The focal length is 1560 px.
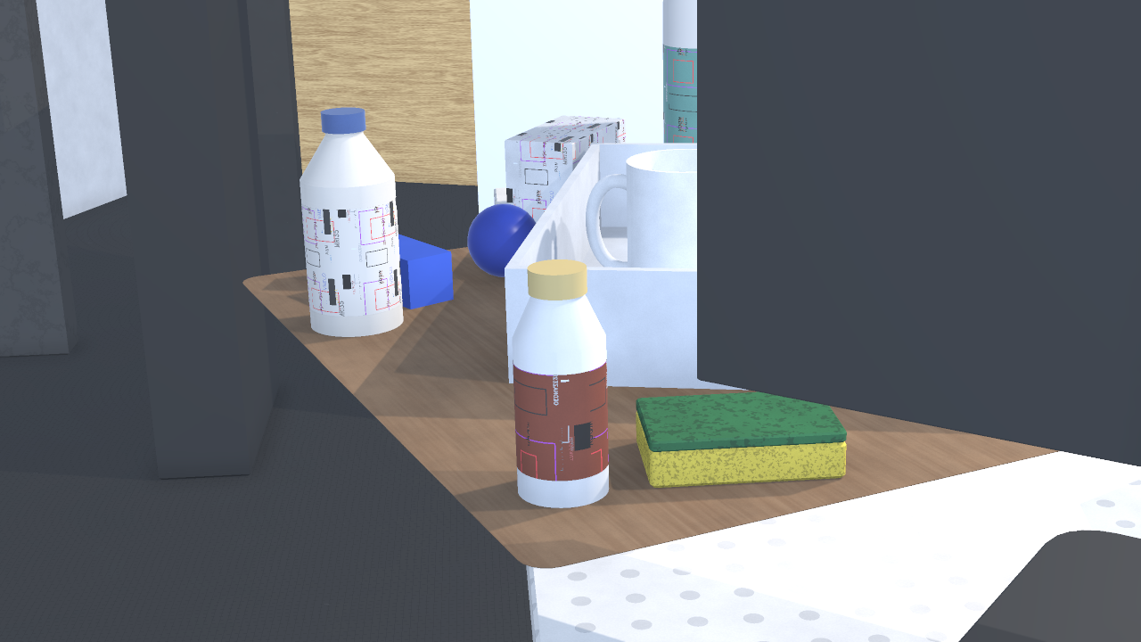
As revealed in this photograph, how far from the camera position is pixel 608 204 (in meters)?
1.346

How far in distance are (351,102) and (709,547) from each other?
3844 mm

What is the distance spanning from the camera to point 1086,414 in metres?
0.637

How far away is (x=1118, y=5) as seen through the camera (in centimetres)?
58.8

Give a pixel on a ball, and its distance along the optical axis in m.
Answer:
[497, 236], 1.185 m

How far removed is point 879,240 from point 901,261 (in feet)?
0.043

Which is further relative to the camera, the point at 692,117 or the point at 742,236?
the point at 692,117

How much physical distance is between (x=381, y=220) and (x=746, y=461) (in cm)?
36.3

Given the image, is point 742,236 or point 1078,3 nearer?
point 1078,3

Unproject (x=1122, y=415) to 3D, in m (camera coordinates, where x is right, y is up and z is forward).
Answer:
(0.222, -0.038, 0.628)

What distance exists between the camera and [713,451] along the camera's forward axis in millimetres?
818

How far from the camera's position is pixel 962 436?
0.881m

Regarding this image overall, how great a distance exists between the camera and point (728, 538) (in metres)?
0.764

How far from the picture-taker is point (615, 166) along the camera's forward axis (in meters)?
1.335

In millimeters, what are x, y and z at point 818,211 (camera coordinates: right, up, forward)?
(108, 48, 682)

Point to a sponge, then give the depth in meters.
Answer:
(737, 440), 0.816 meters

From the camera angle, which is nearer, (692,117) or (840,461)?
(840,461)

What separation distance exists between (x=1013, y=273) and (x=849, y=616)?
0.547 feet

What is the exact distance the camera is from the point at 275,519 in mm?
2290
